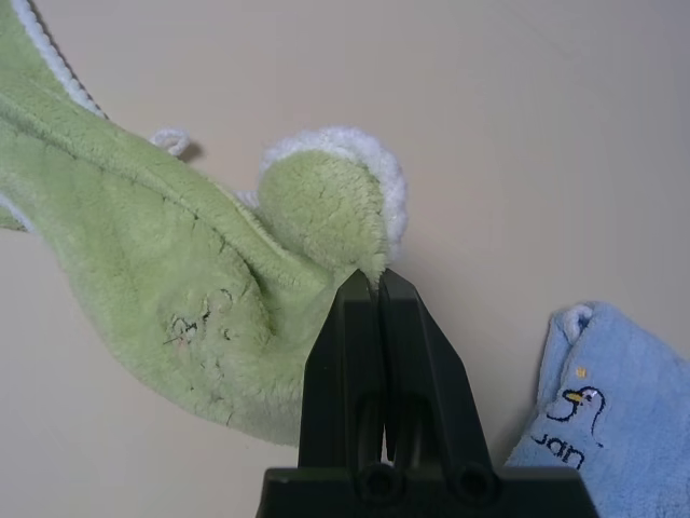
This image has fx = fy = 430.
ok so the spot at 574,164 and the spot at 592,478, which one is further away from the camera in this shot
It would be the spot at 574,164.
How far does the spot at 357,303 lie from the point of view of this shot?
Approximately 104 mm.
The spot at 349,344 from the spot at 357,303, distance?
Around 15 mm.
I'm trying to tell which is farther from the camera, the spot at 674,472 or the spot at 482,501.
The spot at 674,472 is the more distant one.
